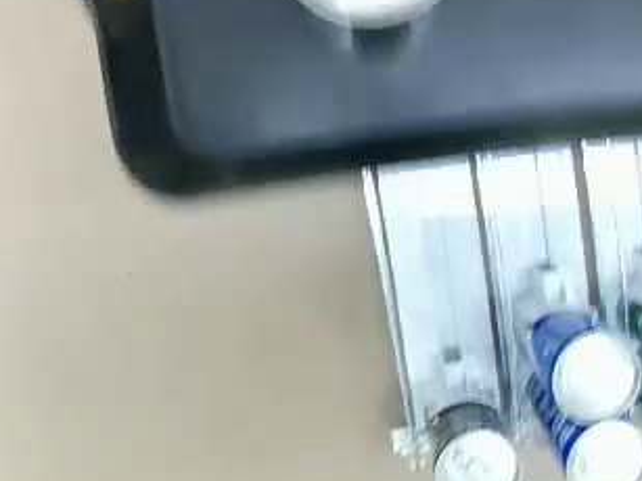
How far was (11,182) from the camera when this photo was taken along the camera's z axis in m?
0.545

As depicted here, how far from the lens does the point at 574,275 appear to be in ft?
1.713

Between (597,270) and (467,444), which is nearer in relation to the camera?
(467,444)

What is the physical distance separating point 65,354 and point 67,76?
0.693ft

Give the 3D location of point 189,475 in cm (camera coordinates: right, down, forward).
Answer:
(-10.4, 18.1, 56.4)

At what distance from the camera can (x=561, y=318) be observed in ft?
1.457

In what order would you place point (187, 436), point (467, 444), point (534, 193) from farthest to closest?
point (187, 436) → point (534, 193) → point (467, 444)

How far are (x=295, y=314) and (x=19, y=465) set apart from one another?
0.873ft

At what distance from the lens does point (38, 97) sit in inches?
21.11

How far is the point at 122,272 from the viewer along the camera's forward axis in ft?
1.799

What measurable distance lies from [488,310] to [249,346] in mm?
174

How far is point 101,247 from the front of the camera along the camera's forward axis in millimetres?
547

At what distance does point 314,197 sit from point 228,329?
115 millimetres

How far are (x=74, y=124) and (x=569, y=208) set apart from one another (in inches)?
14.24

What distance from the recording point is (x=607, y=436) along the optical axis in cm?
39.6

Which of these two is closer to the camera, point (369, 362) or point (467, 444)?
point (467, 444)

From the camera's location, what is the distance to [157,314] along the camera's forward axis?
1.804ft

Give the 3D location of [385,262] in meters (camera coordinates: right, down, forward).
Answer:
(0.045, 0.015, 0.532)

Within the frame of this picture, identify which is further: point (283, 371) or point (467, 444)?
point (283, 371)

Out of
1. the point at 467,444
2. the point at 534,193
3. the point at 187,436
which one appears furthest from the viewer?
the point at 187,436

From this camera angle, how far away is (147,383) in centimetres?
55.7

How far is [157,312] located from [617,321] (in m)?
0.338

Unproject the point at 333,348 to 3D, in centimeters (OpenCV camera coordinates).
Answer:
(0.9, 7.8, 54.5)
